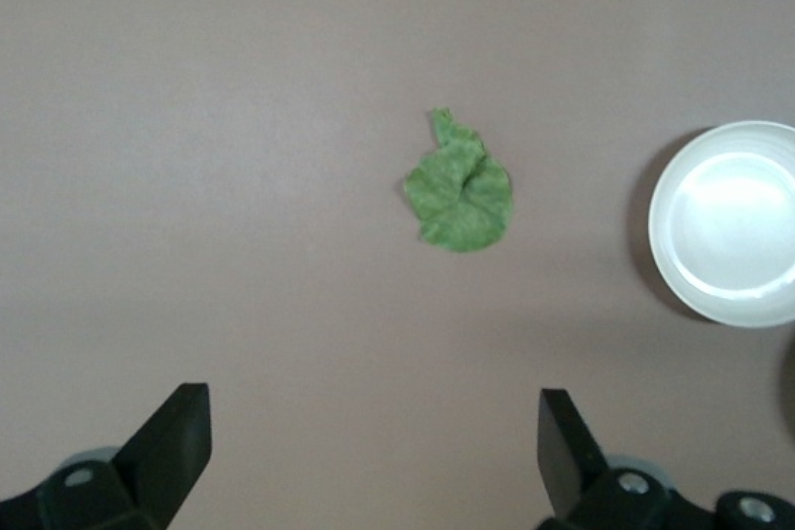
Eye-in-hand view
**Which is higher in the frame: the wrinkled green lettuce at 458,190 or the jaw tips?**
the wrinkled green lettuce at 458,190

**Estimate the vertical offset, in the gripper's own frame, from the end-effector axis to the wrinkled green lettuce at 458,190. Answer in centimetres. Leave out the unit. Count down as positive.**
-4.2

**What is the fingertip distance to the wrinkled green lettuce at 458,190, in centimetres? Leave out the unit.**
39.9

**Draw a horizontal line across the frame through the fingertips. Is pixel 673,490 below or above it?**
below

